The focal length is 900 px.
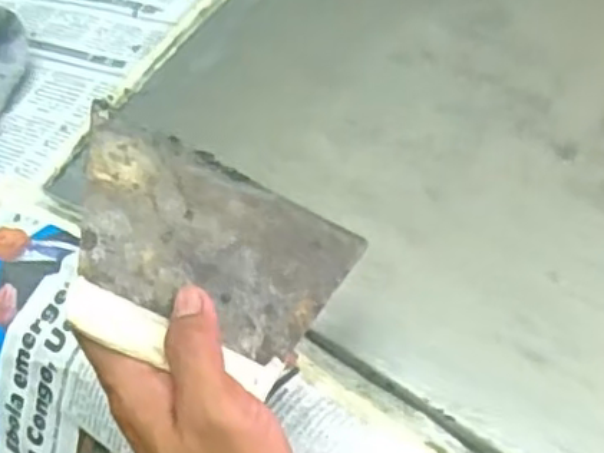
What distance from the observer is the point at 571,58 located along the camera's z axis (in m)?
0.54

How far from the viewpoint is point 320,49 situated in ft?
1.90

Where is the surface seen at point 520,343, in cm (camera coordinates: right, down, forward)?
(10.2, 5.6, 44.0)

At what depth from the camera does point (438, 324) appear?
0.45m

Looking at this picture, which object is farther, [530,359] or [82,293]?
[530,359]

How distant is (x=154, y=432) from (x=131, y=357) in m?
0.03

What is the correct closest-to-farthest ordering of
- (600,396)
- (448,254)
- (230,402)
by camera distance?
(230,402)
(600,396)
(448,254)

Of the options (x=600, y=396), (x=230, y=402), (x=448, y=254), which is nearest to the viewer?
(x=230, y=402)

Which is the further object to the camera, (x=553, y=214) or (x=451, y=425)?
(x=553, y=214)

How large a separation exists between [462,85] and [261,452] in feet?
0.91

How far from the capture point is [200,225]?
0.40m

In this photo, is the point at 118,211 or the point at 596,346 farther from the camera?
the point at 596,346

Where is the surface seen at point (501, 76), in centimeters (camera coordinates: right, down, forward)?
(11.4, -8.6, 54.3)

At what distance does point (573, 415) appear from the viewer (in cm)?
42.0

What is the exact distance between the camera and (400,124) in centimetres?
53.3

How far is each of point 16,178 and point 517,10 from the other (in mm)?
331

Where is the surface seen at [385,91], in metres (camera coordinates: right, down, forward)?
(0.048, -0.080, 0.549)

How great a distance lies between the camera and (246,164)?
1.705ft

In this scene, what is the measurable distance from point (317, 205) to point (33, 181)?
195mm

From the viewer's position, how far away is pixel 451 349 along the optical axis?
44.3 centimetres

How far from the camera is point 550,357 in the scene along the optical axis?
0.43m

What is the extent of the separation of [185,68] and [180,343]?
0.941 ft

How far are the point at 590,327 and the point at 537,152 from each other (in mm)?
109
